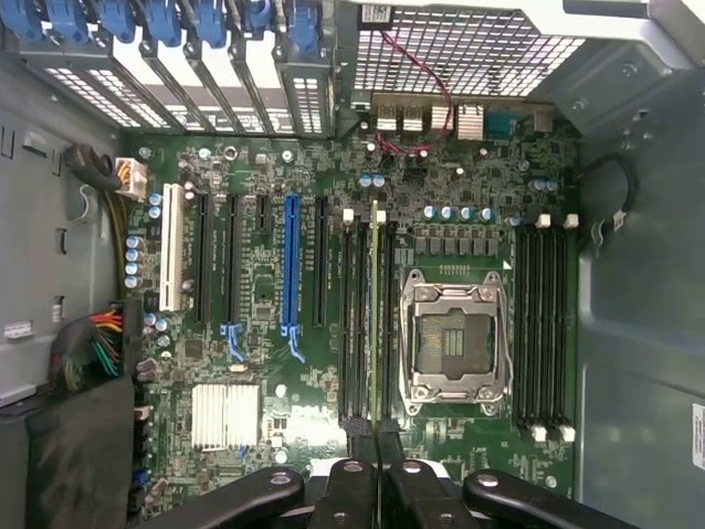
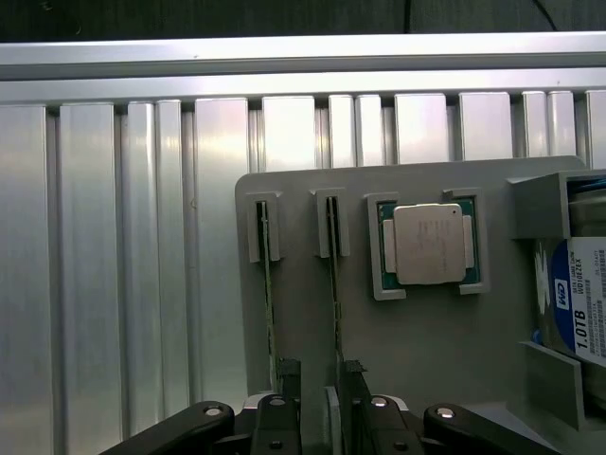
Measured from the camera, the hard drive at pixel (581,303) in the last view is 7 inches away.
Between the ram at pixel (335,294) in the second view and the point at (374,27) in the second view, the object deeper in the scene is the point at (374,27) in the second view.
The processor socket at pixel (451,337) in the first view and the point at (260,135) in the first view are 8 inches apart.
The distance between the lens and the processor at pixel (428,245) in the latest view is 8 inches.
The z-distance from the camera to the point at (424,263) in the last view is 8 inches.
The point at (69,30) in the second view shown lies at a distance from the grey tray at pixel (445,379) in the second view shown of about 52 inches.
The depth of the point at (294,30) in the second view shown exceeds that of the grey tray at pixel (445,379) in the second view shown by 35 inches.
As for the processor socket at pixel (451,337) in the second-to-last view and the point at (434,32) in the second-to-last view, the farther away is the processor socket at pixel (451,337) in the second-to-last view.
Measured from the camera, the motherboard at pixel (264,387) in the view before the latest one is 12 inches away.
